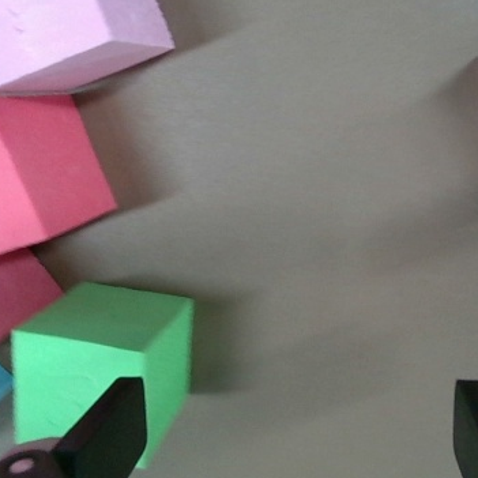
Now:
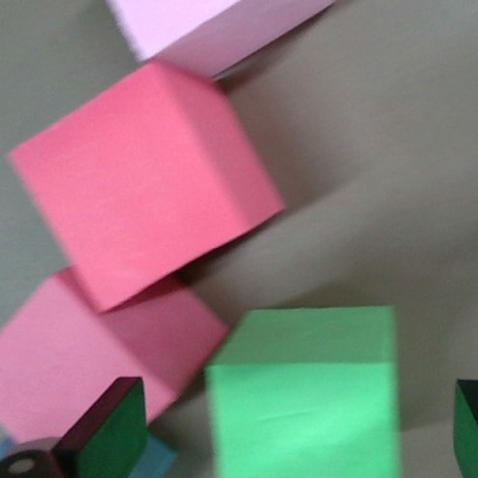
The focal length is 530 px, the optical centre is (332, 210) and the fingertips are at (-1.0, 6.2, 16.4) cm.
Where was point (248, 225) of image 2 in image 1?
[51, 232]
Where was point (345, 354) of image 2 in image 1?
[119, 338]
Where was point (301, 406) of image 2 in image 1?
[79, 371]
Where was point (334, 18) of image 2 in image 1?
[174, 60]
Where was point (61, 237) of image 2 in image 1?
out of view
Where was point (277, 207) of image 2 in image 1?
[108, 207]
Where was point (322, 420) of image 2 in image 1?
[95, 383]
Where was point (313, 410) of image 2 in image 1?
[89, 375]
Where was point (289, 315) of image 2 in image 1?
[107, 292]
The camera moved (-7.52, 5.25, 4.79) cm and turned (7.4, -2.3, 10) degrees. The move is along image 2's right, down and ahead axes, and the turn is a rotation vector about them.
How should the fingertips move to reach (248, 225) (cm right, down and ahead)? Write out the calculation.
Same point in image 1: (51, 232)
Lens distortion: small
With the camera's turn undone = (51, 232) rotated by (-7.4, 2.3, -10) degrees = (86, 347)
Disparity in x = 86 - 248 = -162 px
Pixels from centre = 86 - 332 = -246 px
Depth = (focal length * move right - pixels from centre * move ahead) / disparity = (530 * (-7.52) - (-246) * 4.79) / (-162) = (-3985.6 - (-1178.34)) / (-162) = -2807.26 / (-162) = 17.3 cm
Right of the camera = (x - centre x) * depth / focal length = (248 - 332) * 17.3 / 530 = -2.7 cm
Down from the camera = (y - centre y) * depth / focal length = (225 - 210) * 17.3 / 530 = 0.5 cm
Offset = (right, down, depth) - fingertips = (-2.7, 0.5, 17.3) - (-1.0, 6.2, 16.4) = (-1.7, -5.7, 0.9) cm
Between the fingers? no
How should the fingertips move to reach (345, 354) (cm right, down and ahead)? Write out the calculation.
Same point in image 1: (119, 338)
Lens distortion: small
With the camera's turn undone = (119, 338) rotated by (-7.4, 2.3, -10) degrees = (166, 445)
Disparity in x = 166 - 345 = -179 px
Pixels from centre = 166 - 332 = -166 px
Depth = (focal length * move right - pixels from centre * move ahead) / disparity = (530 * (-7.52) - (-166) * 4.79) / (-179) = (-3985.6 - (-795.14)) / (-179) = -3190.46 / (-179) = 17.8 cm
Right of the camera = (x - centre x) * depth / focal length = (345 - 332) * 17.8 / 530 = 0.4 cm
Down from the camera = (y - centre y) * depth / focal length = (354 - 210) * 17.8 / 530 = 4.8 cm
Offset = (right, down, depth) - fingertips = (0.4, 4.8, 17.8) - (-1.0, 6.2, 16.4) = (1.4, -1.4, 1.4) cm
Between the fingers? no
